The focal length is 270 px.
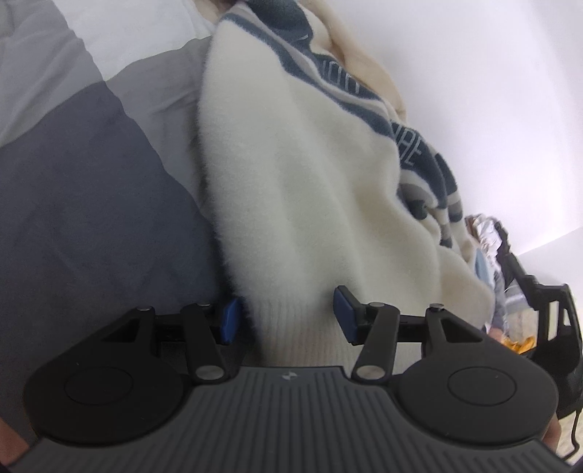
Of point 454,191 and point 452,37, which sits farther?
point 452,37

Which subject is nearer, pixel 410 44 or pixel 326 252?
pixel 326 252

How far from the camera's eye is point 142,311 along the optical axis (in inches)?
3.51

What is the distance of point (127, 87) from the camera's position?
131mm

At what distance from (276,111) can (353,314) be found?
0.144 metres

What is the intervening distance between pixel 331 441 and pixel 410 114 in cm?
129.4

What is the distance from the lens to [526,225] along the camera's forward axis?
1159mm

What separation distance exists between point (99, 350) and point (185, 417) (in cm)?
3.7

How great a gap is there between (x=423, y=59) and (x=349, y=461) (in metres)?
1.270

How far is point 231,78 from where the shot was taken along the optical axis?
166 millimetres

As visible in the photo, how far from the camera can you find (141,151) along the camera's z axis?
131mm

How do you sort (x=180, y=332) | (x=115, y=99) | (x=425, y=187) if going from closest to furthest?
(x=180, y=332) < (x=115, y=99) < (x=425, y=187)

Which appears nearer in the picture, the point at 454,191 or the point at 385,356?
the point at 385,356

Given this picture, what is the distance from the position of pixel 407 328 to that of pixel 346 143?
205mm

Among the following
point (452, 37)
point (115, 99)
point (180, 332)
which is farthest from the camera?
point (452, 37)

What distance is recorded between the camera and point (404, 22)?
2.661 feet

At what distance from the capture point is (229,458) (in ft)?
0.116

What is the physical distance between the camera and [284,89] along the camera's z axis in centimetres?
20.6

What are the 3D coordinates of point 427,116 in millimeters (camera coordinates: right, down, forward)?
(611, -515, 1052)

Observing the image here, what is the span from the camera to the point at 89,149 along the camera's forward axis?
0.107 meters

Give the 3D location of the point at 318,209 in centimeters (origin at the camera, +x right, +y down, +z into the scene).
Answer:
(1.5, -1.2, 16.0)

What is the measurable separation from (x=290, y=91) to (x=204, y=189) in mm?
125

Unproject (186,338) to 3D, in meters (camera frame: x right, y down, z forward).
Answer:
(-0.033, 0.033, 0.076)
